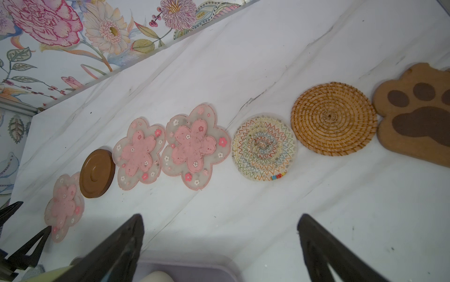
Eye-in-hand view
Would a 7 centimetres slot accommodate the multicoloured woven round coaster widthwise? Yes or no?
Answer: no
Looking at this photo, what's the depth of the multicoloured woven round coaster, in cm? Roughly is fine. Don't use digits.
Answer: twenty-six centimetres
